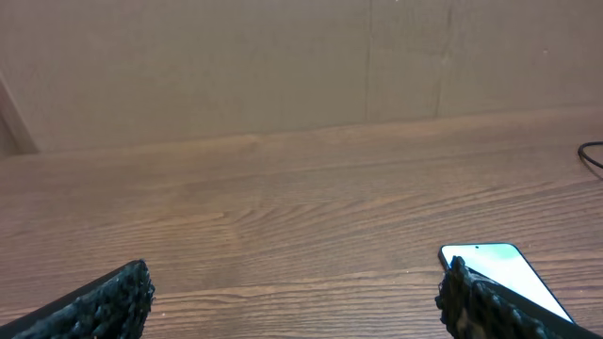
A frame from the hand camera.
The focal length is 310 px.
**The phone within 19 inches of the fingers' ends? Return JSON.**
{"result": true}

